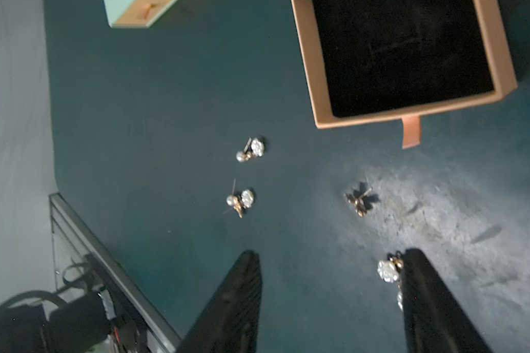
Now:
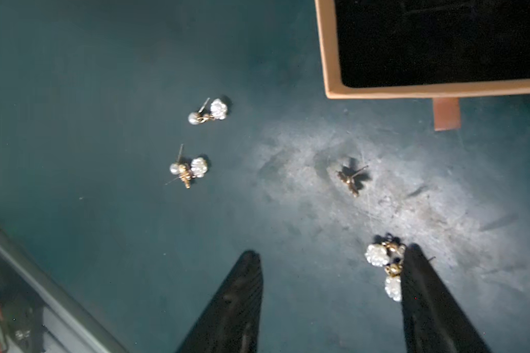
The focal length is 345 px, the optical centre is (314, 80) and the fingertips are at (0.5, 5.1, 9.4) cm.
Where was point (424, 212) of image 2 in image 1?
[422, 228]
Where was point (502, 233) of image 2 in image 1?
[491, 245]
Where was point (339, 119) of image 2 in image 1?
[345, 148]
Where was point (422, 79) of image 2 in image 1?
[390, 104]
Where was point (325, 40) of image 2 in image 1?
[312, 81]
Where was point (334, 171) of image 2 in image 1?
[346, 194]
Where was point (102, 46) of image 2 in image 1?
[177, 104]
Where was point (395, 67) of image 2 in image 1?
[370, 97]
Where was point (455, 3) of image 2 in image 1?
[407, 39]
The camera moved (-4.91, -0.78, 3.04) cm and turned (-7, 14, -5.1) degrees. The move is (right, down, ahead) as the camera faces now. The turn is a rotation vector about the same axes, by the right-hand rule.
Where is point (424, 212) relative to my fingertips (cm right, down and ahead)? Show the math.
Match in image 1: (422, 228)
Lens distortion: small
Corrected for the turn = (422, 228) rotated by (7, -14, 5.1) degrees = (321, 180)
Parallax in x = 321 - 424 = -103 px
Pixels from centre = 321 - 314 = 7 px
Depth = (focal length × move right - pixels from centre × move ahead) / parallax = (345 × (-4.91) - 7 × 3.04) / (-103) = (-1693.95 - 21.28) / (-103) = -1715.23 / (-103) = 16.7 cm
Right of the camera ≈ 5.3 cm
Down from the camera ≈ 6.0 cm
Offset = (right, down, depth) - fingertips = (5.3, 6.0, 16.7) - (0.5, 5.1, 9.4) = (4.8, 0.9, 7.3) cm
Between the fingers? no
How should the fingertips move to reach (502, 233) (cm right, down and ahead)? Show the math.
Match in image 1: (491, 245)
Lens distortion: small
Corrected for the turn = (491, 245) rotated by (7, -14, 5.1) degrees = (378, 195)
Parallax in x = 378 - 502 = -124 px
Pixels from centre = 378 - 314 = 64 px
Depth = (focal length × move right - pixels from centre × move ahead) / parallax = (345 × (-4.91) - 64 × 3.04) / (-124) = (-1693.95 - 194.56) / (-124) = -1888.51 / (-124) = 15.2 cm
Right of the camera ≈ 8.3 cm
Down from the camera ≈ 6.3 cm
Offset = (right, down, depth) - fingertips = (8.3, 6.3, 15.2) - (0.5, 5.1, 9.4) = (7.8, 1.2, 5.8) cm
Between the fingers? no
